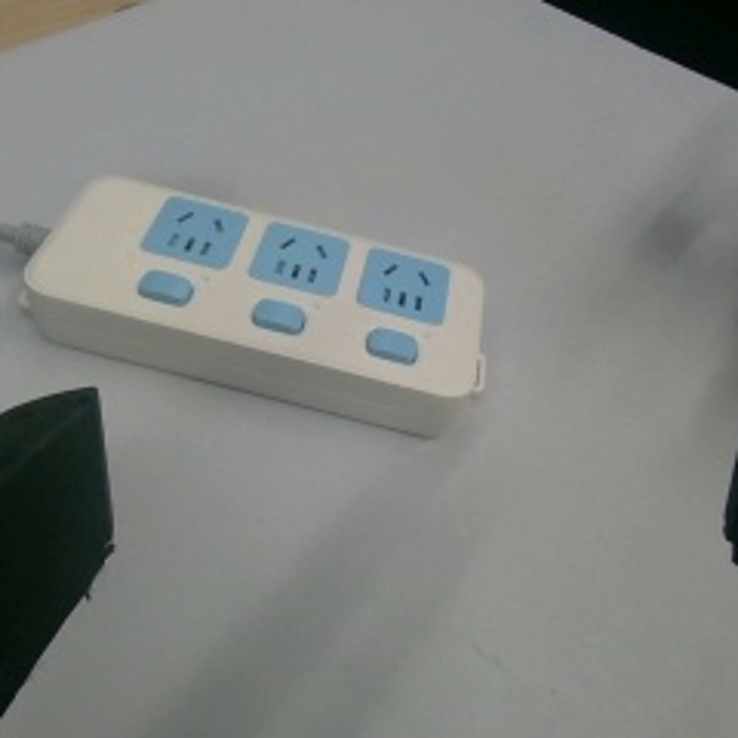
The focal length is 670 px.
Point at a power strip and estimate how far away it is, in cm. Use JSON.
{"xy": [262, 299], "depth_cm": 24.2}
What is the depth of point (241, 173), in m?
0.33
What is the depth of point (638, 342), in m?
0.31
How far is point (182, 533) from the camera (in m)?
0.22
